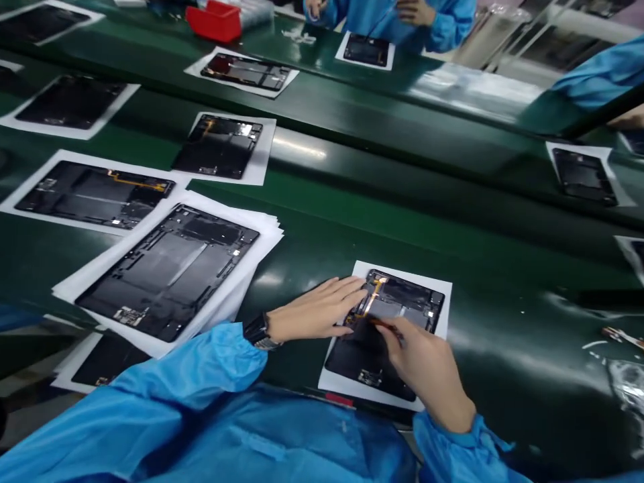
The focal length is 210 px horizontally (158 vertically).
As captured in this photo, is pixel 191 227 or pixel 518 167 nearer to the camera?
pixel 191 227

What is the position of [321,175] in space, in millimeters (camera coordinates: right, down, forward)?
(-3, -202, 492)

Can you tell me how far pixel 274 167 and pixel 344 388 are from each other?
58.3 cm

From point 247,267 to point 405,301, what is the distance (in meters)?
0.299

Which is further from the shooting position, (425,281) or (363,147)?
(363,147)

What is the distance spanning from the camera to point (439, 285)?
42.6 cm

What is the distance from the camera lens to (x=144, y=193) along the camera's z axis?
0.387 meters

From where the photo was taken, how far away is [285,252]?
15.80 inches

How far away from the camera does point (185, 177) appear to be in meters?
0.424

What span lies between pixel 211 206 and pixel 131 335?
27.4 centimetres

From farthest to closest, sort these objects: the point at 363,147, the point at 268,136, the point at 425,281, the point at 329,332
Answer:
the point at 363,147, the point at 268,136, the point at 425,281, the point at 329,332

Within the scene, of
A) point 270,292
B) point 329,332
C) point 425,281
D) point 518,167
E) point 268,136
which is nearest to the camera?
point 329,332

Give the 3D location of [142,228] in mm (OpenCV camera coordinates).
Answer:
(-289, -27, 307)

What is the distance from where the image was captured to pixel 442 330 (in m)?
0.391

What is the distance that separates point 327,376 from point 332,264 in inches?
9.44

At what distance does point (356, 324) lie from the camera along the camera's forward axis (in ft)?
1.205

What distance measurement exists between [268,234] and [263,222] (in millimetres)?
35

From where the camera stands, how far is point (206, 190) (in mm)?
416

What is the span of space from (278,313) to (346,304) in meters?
0.103

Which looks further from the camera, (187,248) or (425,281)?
(425,281)

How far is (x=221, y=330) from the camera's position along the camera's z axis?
0.916 feet

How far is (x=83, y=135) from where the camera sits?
0.403 m

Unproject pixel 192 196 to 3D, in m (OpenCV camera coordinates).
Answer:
(-0.232, -0.106, 0.353)
